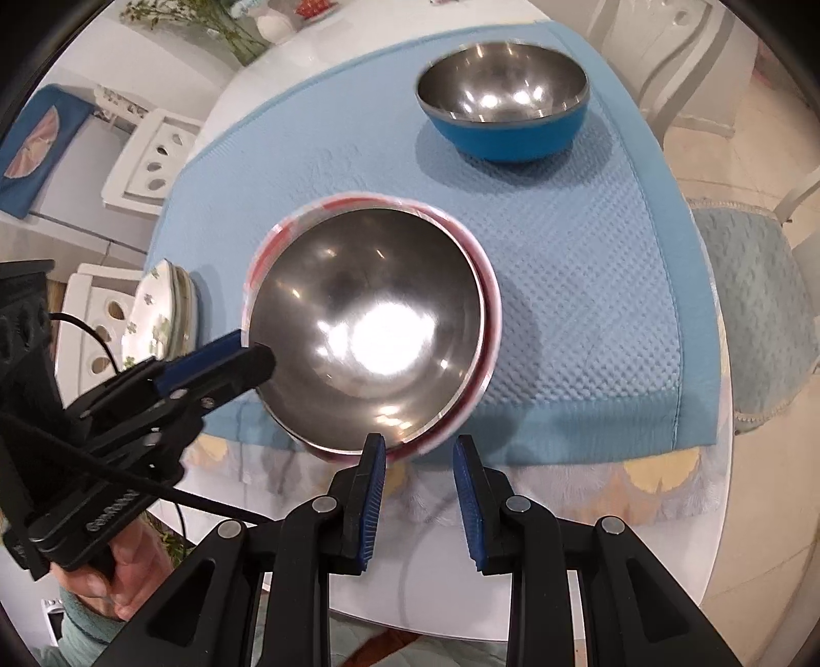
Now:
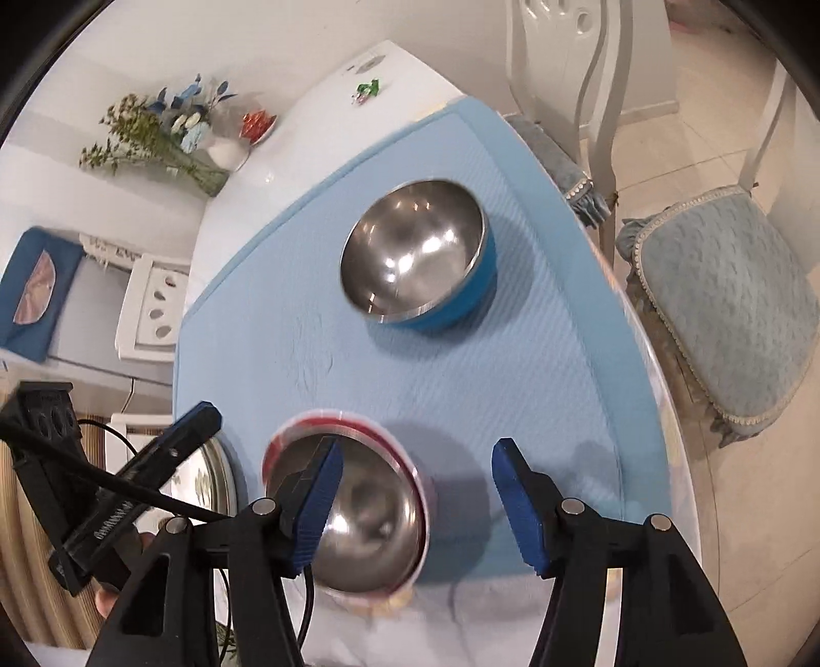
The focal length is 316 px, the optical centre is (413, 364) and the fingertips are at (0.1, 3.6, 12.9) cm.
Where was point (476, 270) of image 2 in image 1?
[565, 116]
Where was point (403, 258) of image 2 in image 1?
[486, 97]
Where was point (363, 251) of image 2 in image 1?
[446, 78]
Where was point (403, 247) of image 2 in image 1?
[490, 88]
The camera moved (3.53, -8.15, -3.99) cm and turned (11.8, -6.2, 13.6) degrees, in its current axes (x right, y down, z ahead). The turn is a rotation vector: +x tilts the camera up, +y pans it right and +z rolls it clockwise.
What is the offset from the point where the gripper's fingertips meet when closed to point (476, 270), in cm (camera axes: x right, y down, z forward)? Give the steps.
Same point in image 1: (565, 116)
Lens distortion: too large to triangulate
Depth ≈ 17.6 cm
Right of the camera ≈ 3.7 cm
Down from the camera ≈ -5.5 cm
From the fingertips = (right, down, depth) - fingertips = (3.7, -5.5, 17.6) - (0.1, 3.6, 12.9) = (3.6, -9.1, 4.7) cm
Would closing now pinch that exact spot? no
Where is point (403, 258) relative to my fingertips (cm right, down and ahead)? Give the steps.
Same point in image 1: (486, 97)
Lens distortion: too large to triangulate
Depth ≈ 24.0 cm
Right of the camera ≈ -0.8 cm
Down from the camera ≈ -8.3 cm
From the fingertips = (right, down, depth) - fingertips = (-0.8, -8.3, 24.0) - (0.1, 3.6, 12.9) = (-0.9, -11.9, 11.1) cm
Would closing now pinch that exact spot? no
